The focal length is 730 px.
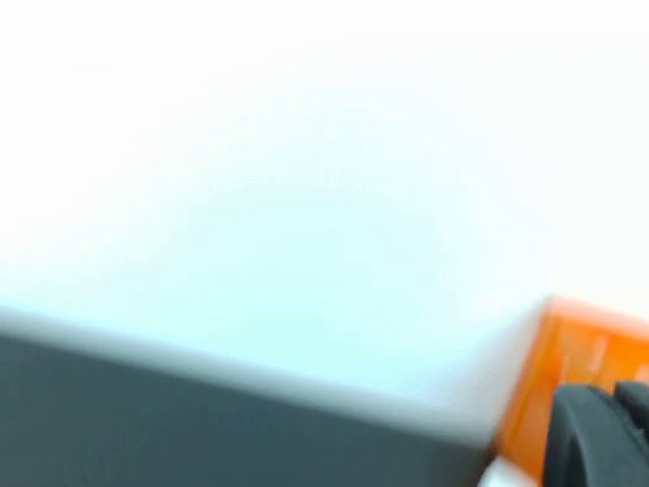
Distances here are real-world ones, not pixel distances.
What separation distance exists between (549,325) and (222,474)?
308 mm

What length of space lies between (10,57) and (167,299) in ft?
0.743

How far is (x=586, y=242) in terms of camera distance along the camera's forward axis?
63.2 cm

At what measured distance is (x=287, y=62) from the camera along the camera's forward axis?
1.867ft

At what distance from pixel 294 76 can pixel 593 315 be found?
0.336 m

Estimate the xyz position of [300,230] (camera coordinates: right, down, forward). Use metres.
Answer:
(-0.020, -0.011, 0.615)

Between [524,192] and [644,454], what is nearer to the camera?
[644,454]

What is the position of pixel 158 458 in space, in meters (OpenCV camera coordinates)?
(-0.120, 0.156, 0.529)

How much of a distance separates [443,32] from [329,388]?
322 millimetres

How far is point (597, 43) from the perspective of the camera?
1.891ft

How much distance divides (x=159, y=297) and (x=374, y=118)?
0.780 ft

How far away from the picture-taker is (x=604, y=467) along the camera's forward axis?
86mm

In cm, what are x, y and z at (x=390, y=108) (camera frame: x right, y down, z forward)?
(5.3, -10.8, 58.5)

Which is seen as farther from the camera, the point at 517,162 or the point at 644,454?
the point at 517,162

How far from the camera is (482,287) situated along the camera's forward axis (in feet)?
2.105

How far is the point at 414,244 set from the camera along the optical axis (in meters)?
0.625

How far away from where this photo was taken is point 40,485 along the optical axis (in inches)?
18.50

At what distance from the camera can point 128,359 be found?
0.638 meters

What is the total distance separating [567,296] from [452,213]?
0.432ft

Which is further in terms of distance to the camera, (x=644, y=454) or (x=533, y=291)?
(x=533, y=291)

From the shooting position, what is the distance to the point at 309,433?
61.8 centimetres
